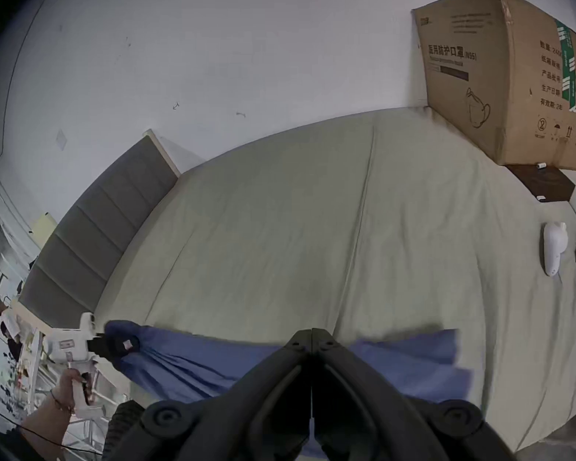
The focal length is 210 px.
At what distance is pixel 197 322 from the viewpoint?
1.206ft

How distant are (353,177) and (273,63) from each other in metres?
0.735

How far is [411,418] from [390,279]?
27.9 centimetres

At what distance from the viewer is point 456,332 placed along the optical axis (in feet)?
0.622

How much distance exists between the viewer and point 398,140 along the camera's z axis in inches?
22.24

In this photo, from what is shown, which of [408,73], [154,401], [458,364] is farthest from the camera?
[408,73]

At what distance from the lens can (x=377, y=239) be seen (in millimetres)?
345

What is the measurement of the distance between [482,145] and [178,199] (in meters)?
1.201

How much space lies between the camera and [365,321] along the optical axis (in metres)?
0.258

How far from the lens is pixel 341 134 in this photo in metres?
0.727

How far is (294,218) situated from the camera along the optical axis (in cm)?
47.0

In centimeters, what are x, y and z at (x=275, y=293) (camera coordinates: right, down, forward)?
(-2.2, 10.8, 34.8)

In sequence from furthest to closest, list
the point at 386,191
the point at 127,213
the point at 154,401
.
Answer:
the point at 127,213, the point at 386,191, the point at 154,401

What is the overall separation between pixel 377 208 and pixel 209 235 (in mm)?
437

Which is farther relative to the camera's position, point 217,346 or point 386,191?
point 386,191

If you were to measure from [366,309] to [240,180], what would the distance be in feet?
2.055

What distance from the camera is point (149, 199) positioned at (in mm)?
1017

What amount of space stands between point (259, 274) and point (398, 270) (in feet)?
0.816

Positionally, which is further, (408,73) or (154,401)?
(408,73)

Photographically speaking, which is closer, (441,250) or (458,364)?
(458,364)

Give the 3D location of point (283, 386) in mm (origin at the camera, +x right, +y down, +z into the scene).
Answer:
(-3, 57, 63)

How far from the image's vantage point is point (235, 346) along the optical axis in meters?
0.297

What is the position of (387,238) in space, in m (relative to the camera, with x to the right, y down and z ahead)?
(0.174, 0.013, 0.338)
